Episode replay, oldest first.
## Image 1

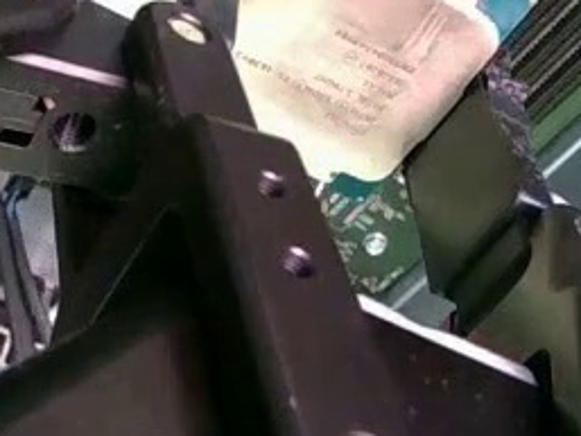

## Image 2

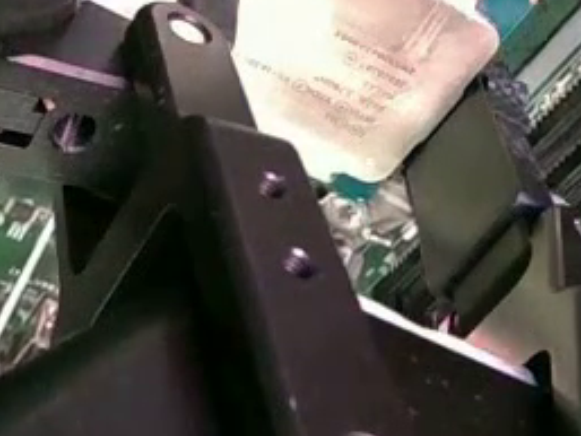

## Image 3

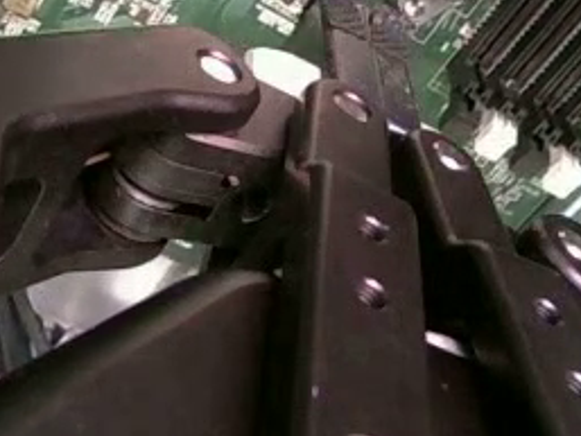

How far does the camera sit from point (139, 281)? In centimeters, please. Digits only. 27.2
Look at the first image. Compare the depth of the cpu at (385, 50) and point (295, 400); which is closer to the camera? point (295, 400)
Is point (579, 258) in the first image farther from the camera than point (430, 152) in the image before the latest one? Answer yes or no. No.
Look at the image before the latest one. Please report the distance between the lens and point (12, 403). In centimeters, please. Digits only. 6.4
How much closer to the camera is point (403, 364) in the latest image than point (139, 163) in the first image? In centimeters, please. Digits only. 3.0
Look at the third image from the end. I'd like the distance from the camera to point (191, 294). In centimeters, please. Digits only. 8.1
